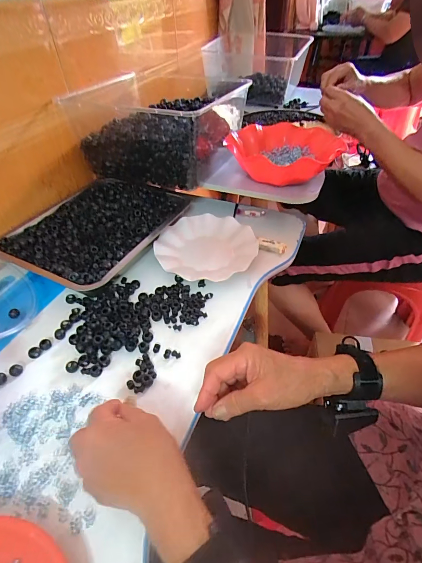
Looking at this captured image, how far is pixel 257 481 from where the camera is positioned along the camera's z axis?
0.443 metres

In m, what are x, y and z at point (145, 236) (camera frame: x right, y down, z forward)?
(-0.115, -0.080, 0.561)

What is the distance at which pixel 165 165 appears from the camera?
0.575 metres

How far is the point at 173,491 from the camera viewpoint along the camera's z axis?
0.243 m

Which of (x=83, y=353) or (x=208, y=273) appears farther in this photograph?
(x=208, y=273)

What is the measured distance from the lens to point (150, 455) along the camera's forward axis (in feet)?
0.854

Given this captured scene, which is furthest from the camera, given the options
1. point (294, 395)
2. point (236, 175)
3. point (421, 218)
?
point (421, 218)

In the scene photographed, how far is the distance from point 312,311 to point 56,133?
74.7 cm

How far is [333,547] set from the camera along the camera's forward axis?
0.407 meters

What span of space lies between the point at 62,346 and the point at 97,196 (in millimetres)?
351

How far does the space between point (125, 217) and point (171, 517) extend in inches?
18.80

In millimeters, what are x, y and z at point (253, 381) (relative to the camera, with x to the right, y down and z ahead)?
(44, 103, 327)

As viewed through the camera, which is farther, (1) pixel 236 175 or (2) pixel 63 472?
(1) pixel 236 175

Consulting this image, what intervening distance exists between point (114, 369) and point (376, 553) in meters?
0.351

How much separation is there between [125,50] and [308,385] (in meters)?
0.907

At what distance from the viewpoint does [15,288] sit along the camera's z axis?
53.1 cm

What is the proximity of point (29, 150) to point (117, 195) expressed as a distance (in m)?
0.168

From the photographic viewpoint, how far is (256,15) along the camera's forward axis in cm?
126.3

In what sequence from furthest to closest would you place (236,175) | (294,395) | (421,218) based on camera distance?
(421,218) > (236,175) > (294,395)

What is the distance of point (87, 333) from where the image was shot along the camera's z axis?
452 mm

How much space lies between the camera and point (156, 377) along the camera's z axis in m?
0.412

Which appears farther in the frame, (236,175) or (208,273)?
(236,175)

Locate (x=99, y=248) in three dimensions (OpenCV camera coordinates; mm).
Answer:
(-191, -57, 543)
